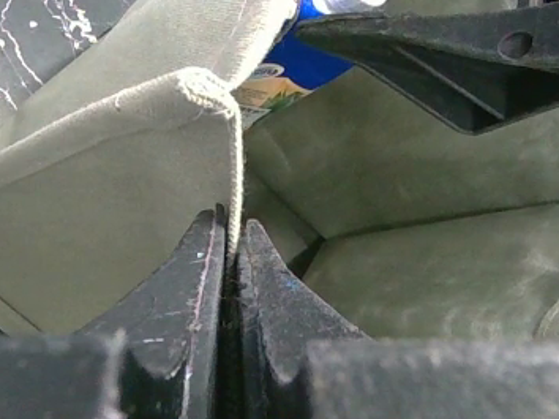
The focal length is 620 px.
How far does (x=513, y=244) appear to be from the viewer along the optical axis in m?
0.304

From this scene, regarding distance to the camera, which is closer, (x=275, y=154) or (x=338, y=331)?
(x=338, y=331)

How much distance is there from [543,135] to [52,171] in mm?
228

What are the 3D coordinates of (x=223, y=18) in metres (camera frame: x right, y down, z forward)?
(-0.015, -0.052, 0.164)

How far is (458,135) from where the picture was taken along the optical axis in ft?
1.083

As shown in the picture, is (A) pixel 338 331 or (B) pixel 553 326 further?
(B) pixel 553 326

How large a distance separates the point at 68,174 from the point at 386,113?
0.219 meters

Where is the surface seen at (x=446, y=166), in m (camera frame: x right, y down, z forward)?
(0.091, -0.024, 0.347)

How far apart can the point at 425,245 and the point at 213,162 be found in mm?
245

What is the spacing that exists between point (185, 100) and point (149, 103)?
0.038 ft

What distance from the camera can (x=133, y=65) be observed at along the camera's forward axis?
199mm

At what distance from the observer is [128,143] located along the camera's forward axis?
14.6cm

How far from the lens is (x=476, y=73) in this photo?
0.690 ft

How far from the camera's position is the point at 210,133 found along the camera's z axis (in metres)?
0.126

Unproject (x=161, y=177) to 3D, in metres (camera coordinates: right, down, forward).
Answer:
(-0.029, -0.008, 0.151)

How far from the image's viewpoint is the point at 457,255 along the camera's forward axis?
328 mm

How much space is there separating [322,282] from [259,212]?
0.092 m

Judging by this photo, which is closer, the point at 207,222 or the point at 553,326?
the point at 207,222

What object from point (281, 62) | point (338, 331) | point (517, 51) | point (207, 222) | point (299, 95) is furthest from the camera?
point (299, 95)

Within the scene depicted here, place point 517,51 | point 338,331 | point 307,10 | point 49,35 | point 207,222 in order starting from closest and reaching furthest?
point 338,331, point 207,222, point 517,51, point 307,10, point 49,35

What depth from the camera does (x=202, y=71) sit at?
0.118m

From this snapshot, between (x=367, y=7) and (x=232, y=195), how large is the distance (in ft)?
0.458

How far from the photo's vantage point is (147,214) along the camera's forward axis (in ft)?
0.565
